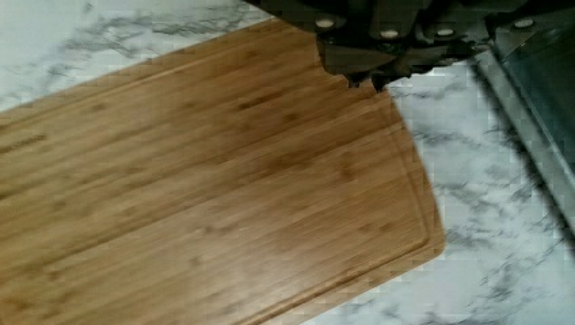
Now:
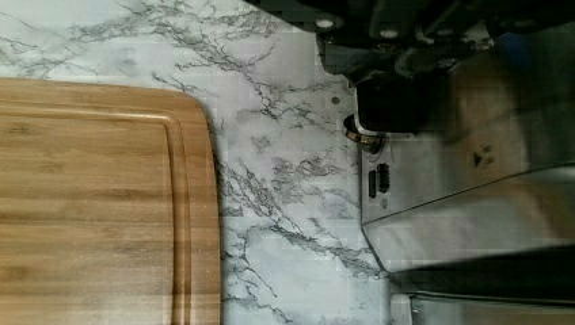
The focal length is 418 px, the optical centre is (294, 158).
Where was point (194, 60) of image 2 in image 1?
out of view
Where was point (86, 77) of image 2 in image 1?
[255, 22]
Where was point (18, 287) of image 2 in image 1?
[294, 123]
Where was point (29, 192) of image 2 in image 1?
[272, 81]
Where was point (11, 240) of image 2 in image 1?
[277, 105]
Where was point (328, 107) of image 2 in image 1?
out of view
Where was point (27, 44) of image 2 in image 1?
[215, 18]
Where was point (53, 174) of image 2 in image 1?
[277, 68]
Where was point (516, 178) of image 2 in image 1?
out of view
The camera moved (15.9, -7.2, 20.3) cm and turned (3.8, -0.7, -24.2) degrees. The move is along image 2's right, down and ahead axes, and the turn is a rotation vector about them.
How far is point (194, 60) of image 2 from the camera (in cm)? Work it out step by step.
In image 1: out of view, so can't triangulate
Depth by eye: about 29.3 cm
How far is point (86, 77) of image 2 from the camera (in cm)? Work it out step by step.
In image 1: (255, 22)
Lens distortion: small
With the camera's turn undone = (255, 22) rotated by (-3.8, 0.7, 24.2) degrees = (313, 48)
Shift in x = 313 - 86 = 227 px
Pixels from centre = 313 - 294 = 19 px
Depth = (focal length * move right - pixels from centre * move ahead) / shift = (418 * 15.9 - 19 * 20.3) / 227 = (6646.2 - 385.7) / 227 = 6260.5 / 227 = 27.6 cm
